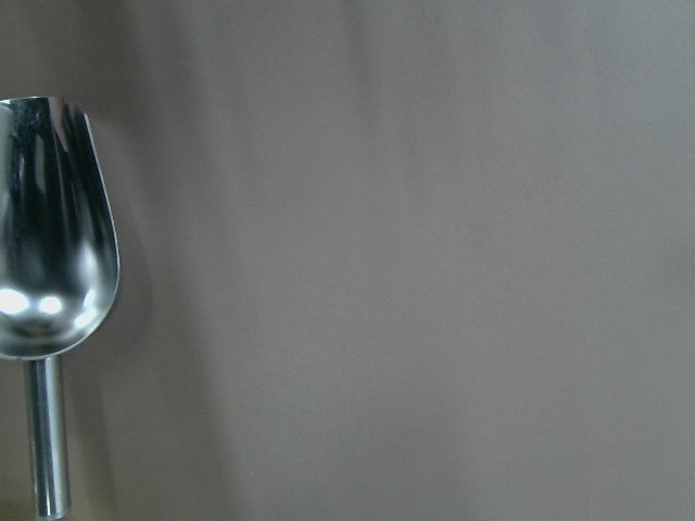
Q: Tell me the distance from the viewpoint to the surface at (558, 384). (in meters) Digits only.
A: 0.357
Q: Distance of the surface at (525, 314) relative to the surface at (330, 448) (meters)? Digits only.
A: 0.164
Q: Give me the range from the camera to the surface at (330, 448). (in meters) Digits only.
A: 0.350
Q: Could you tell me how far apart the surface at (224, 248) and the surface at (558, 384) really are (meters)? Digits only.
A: 0.251
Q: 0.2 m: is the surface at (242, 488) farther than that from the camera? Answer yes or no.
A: Yes
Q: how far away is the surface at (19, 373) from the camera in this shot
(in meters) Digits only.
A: 0.312
